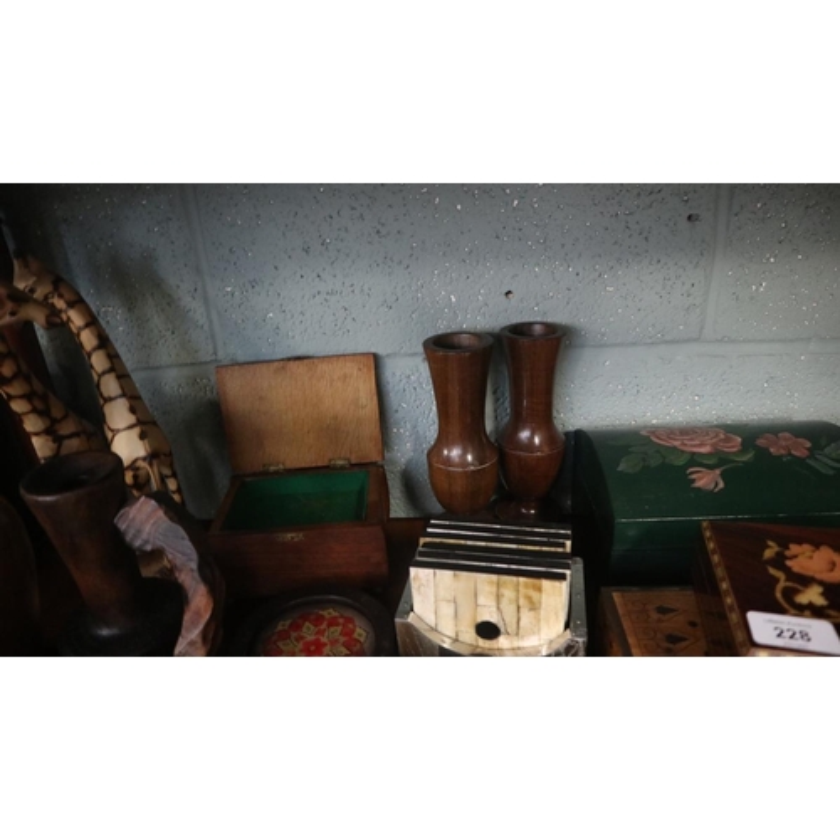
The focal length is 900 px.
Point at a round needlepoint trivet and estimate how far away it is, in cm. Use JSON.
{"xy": [318, 627], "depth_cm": 70.8}
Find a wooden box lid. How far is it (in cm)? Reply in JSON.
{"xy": [301, 412], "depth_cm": 81.8}
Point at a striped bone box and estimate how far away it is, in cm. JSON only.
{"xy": [493, 592], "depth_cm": 61.7}
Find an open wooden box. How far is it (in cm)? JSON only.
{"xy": [301, 476], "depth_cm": 82.3}
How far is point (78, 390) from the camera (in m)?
0.84
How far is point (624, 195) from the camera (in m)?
0.78
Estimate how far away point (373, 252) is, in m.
0.80
